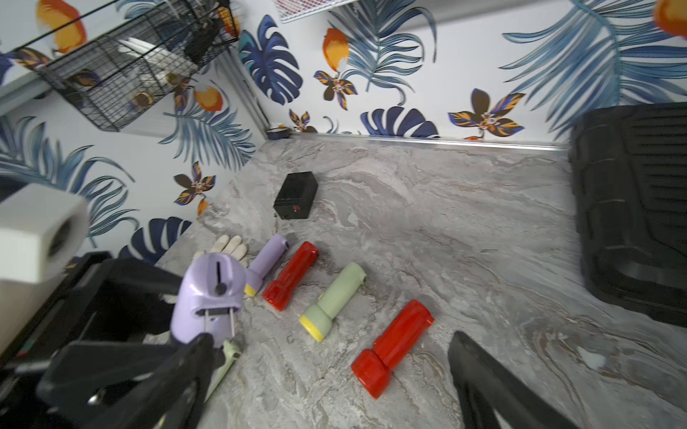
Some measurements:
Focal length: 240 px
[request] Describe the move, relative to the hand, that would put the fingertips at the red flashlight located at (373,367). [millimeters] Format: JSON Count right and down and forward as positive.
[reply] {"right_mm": 47, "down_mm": 201, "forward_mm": 119}
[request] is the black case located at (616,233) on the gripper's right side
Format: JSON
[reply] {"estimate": true}
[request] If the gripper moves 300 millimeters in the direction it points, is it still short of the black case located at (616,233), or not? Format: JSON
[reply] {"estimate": false}
